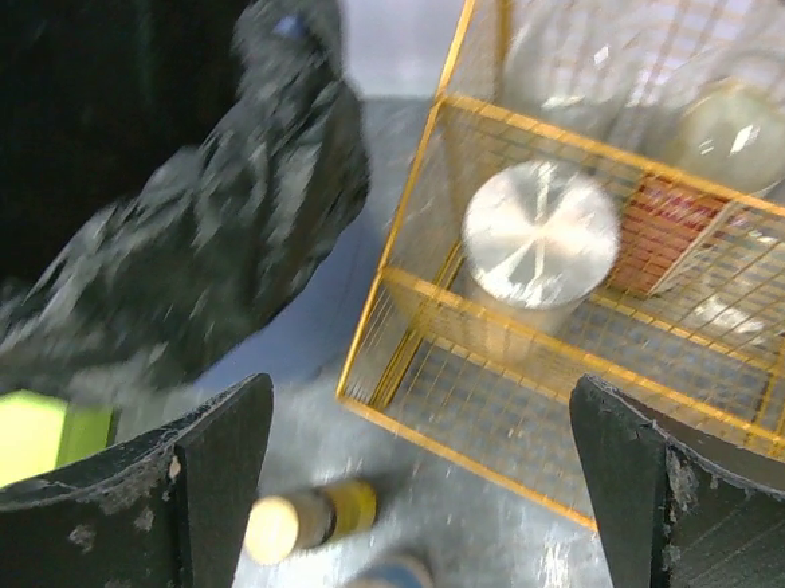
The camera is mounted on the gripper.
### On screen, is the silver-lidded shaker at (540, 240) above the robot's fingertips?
yes

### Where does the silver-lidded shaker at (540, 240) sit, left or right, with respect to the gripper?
right

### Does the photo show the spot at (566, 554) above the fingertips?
no

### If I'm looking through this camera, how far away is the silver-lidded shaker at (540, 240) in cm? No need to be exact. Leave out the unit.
23

